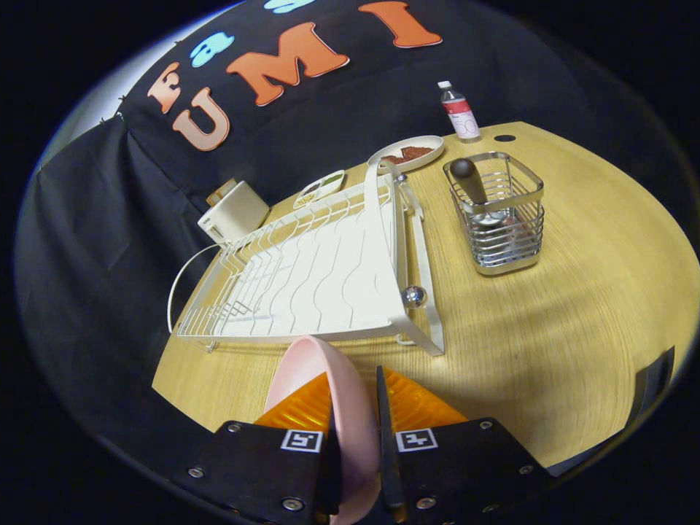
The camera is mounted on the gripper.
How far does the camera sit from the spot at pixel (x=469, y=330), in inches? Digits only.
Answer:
6.7
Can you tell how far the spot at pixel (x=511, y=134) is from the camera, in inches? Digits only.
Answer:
15.4
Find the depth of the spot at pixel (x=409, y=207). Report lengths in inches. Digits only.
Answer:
13.1
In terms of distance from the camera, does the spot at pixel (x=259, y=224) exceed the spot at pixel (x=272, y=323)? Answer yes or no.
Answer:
Yes.
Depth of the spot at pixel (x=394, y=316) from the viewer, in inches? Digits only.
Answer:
4.7
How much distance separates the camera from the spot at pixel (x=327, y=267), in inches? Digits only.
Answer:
13.5
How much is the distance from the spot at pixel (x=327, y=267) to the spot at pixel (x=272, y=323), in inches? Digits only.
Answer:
4.8
